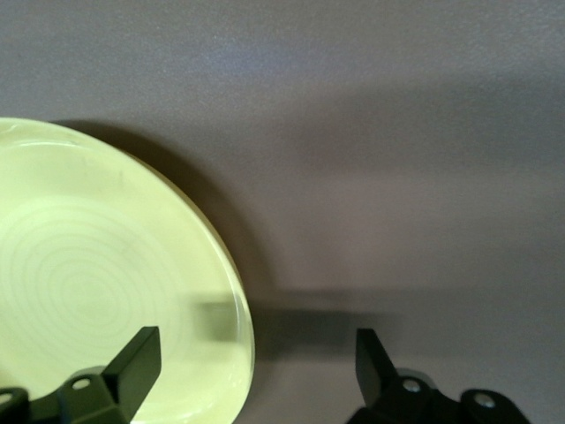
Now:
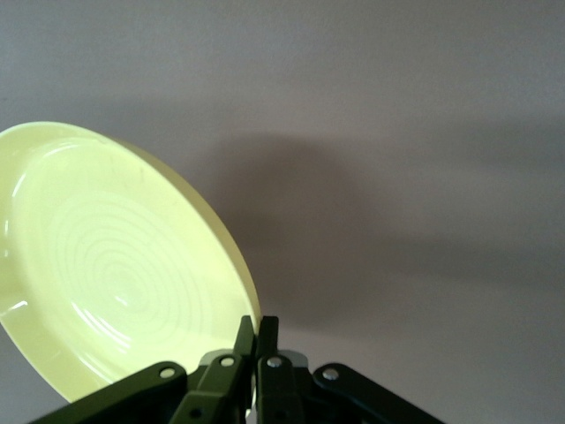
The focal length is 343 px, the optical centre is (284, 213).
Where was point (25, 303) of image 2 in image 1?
out of view
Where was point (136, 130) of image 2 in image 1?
out of view
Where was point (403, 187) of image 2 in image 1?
[315, 187]
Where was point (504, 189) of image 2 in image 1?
[517, 160]
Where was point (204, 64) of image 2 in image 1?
out of view
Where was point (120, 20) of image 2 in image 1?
out of view
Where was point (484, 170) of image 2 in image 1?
[468, 125]
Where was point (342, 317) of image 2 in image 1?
out of view
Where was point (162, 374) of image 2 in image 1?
on the gripper
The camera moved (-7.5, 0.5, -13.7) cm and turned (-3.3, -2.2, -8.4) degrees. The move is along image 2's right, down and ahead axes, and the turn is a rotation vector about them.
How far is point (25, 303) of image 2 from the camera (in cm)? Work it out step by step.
Same point in image 1: out of view, so can't triangulate
Depth ≈ 21.1 cm
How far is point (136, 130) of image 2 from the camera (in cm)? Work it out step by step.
Same point in image 1: out of view, so can't triangulate
Depth ≈ 30.8 cm
